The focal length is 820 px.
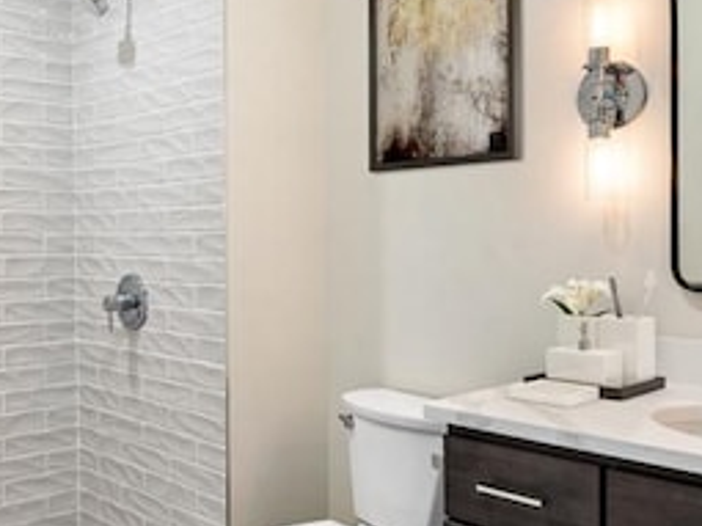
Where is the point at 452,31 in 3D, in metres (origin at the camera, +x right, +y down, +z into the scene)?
(0.28, -0.64, 2.26)

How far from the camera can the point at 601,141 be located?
1.95m

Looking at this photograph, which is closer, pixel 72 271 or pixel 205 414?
pixel 205 414

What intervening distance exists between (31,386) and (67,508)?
482 mm

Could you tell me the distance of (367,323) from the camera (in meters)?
2.54

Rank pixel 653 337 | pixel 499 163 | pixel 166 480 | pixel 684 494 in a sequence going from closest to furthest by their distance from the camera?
pixel 684 494
pixel 653 337
pixel 499 163
pixel 166 480

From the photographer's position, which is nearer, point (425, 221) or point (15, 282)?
point (425, 221)

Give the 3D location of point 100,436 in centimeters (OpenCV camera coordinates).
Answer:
(-91, 63, 298)

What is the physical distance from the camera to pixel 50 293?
9.89 feet

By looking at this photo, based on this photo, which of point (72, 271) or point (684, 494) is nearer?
point (684, 494)

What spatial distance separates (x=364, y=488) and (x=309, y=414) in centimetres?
49

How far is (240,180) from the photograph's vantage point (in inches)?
96.0

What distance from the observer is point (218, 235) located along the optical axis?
8.01 ft

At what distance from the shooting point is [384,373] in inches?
97.9

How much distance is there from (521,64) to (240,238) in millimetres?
946

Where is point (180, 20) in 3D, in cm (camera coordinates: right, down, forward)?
(-55, -77, 257)

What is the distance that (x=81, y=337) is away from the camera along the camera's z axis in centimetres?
305

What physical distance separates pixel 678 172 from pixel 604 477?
768 mm

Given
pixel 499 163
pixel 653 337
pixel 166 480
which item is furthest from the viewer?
pixel 166 480

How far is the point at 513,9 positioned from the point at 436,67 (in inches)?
11.0

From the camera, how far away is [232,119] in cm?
242

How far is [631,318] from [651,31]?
66 cm

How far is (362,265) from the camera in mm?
2553
